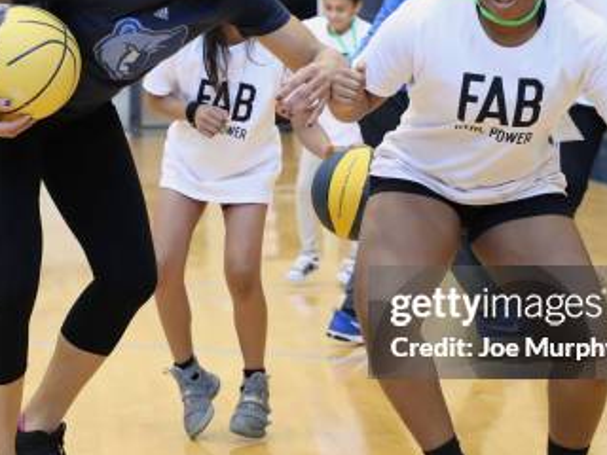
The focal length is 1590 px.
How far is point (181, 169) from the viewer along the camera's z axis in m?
5.67

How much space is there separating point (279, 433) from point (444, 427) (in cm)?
135

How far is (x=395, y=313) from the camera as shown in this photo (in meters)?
4.18

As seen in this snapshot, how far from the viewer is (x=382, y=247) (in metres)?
4.15

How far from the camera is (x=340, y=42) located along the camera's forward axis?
851 centimetres

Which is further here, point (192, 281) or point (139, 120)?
point (139, 120)

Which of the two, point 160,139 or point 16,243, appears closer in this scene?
point 16,243

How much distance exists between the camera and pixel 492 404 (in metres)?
5.84

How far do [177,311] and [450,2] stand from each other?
1849 mm

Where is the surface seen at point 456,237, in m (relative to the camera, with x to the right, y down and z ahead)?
(0.41, 0.03, 4.26)

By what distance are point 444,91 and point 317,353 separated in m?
2.93

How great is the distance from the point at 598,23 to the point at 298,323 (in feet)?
12.3

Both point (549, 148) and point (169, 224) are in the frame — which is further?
point (169, 224)

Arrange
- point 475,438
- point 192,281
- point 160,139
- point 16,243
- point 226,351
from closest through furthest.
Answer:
point 16,243 < point 475,438 < point 226,351 < point 192,281 < point 160,139

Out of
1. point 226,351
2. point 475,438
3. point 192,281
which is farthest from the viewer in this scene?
point 192,281

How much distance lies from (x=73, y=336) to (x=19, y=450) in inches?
13.4

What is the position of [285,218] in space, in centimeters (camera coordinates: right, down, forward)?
(-14, -7, 1228)

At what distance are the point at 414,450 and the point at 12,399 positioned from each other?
1553mm

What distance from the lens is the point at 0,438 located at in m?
4.14

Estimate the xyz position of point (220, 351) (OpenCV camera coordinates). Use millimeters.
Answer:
(-361, 543, 6972)

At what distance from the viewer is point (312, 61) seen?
428 cm

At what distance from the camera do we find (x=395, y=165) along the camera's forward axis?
4278mm

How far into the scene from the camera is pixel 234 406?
5.88 m
